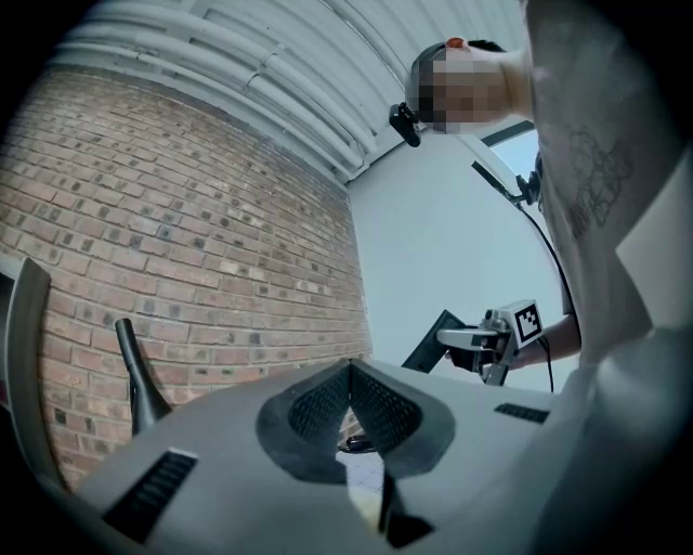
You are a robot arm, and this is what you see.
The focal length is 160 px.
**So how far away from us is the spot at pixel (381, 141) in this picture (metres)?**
From where the picture was taken, the spot at pixel (381, 141) is about 1.234 metres away.

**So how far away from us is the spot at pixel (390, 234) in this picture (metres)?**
From where the picture was taken, the spot at pixel (390, 234) is about 1.105 metres away.

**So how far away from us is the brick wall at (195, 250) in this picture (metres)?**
From where the picture was taken, the brick wall at (195, 250) is about 0.433 metres away.

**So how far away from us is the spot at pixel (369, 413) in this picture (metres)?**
From where the picture was taken, the spot at pixel (369, 413) is about 0.078 metres away.

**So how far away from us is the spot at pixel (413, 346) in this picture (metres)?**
From where the picture was taken, the spot at pixel (413, 346) is about 0.825 metres away.

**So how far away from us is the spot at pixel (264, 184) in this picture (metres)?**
From where the picture was taken, the spot at pixel (264, 184) is about 0.758 metres away.

